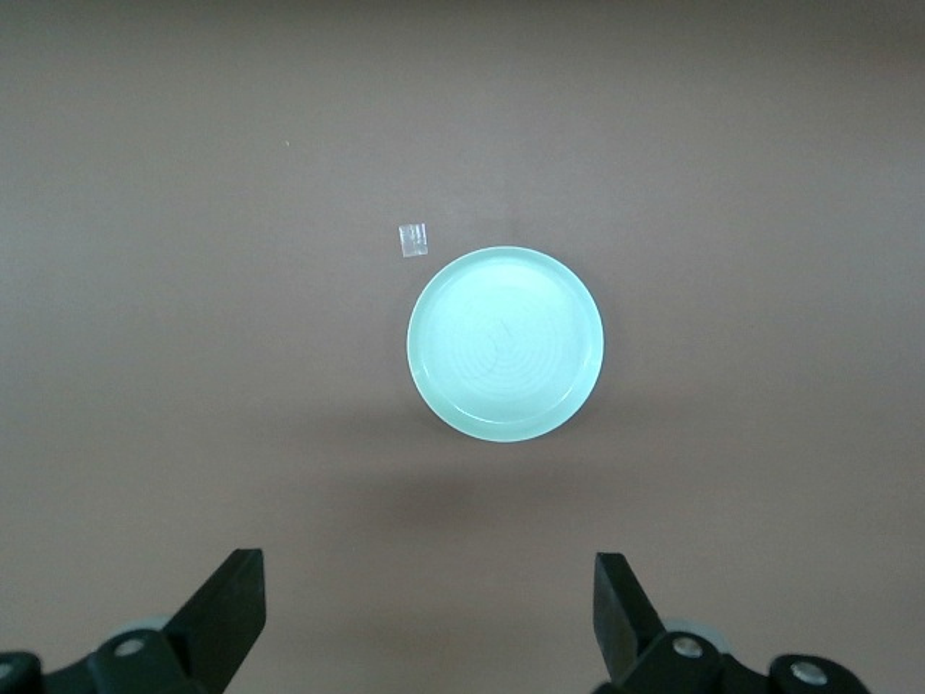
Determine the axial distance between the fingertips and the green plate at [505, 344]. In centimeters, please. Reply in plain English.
The approach depth from the fingertips to the green plate at [505, 344] is about 38.2cm.
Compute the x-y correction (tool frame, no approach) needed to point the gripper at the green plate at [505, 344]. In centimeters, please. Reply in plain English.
Aligning the claw with the green plate at [505, 344] in the tool frame takes 4.6cm right and 3.7cm up.
